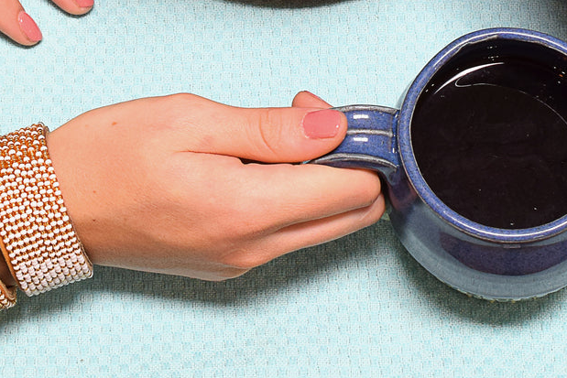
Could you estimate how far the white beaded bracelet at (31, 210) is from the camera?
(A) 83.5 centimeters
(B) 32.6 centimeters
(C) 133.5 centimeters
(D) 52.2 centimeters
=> D
